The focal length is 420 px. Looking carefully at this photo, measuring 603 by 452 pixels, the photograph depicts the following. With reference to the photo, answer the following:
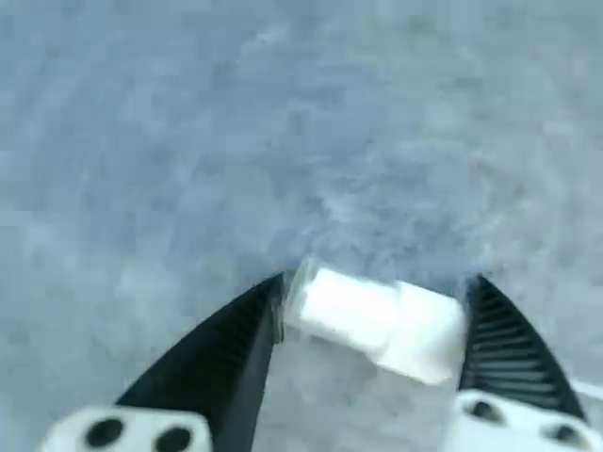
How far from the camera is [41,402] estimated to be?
0.14m

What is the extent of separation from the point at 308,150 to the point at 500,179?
4.7cm

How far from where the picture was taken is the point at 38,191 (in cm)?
10.8

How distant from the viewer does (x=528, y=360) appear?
0.09 m

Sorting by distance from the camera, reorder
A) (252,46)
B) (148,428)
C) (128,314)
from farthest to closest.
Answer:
(128,314), (252,46), (148,428)

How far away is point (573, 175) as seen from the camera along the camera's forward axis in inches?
4.05

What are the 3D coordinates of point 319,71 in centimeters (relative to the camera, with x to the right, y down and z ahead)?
(0.4, -3.5, 9.5)

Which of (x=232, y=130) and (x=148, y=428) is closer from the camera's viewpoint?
(x=148, y=428)

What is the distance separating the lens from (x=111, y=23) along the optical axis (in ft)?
0.30

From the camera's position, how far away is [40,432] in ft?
0.46

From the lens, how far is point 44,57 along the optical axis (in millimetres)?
96

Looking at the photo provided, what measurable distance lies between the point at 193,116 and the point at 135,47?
0.74 inches

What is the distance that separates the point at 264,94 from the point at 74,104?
4.4 cm

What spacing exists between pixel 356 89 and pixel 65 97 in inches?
2.64

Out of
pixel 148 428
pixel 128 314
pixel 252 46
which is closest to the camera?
pixel 148 428

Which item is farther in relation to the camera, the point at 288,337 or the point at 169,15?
the point at 288,337

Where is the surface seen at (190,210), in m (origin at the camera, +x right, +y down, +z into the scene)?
(-0.028, -0.004, 0.108)

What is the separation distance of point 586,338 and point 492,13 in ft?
0.30

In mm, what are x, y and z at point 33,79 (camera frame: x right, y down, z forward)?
(-61, -33, 97)

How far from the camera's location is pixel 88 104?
0.10m

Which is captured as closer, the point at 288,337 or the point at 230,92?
the point at 230,92

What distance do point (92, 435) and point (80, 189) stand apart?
0.196 ft

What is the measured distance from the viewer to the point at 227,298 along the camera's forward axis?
0.12 m
